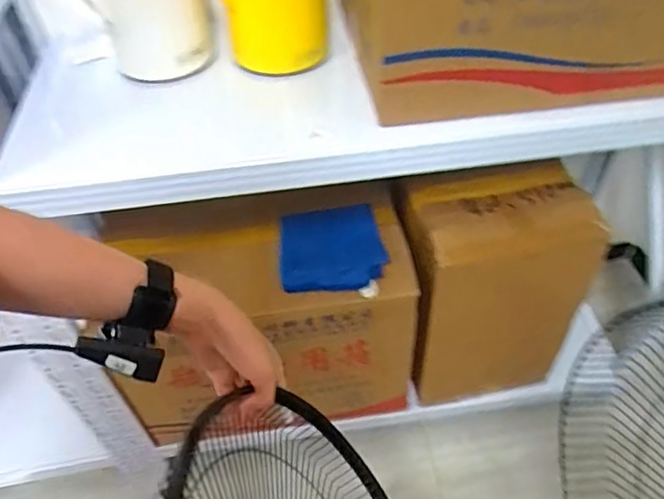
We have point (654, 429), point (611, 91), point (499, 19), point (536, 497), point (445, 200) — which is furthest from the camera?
point (536, 497)

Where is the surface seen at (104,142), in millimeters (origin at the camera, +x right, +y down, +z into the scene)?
(-398, -186, 981)

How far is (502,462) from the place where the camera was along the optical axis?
1.374 metres

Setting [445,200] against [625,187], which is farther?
[625,187]

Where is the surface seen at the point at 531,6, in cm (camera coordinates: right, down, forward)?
(22.8, -27.6, 64.0)

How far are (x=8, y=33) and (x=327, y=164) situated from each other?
0.638m

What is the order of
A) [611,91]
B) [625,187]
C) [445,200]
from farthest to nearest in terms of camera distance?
[625,187]
[445,200]
[611,91]

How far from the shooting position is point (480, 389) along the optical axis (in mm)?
1329

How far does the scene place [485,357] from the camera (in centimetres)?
125.3

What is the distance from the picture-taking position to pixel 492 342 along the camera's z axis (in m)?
1.218

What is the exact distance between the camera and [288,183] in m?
0.753

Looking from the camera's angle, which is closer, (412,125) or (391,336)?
(412,125)

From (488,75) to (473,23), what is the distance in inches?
3.16

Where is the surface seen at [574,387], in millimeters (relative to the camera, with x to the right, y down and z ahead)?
(197, 111, 455)

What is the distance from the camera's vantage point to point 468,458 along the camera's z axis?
1399 millimetres

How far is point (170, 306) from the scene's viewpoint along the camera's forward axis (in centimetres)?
46.9

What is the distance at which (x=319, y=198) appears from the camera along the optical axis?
3.595 ft

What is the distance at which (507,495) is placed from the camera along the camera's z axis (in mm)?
1332

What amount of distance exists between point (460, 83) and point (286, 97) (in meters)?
0.311

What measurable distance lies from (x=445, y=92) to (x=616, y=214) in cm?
96.6

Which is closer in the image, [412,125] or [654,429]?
[654,429]

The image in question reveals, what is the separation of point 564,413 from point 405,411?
911 millimetres

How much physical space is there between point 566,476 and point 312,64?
66.0 cm
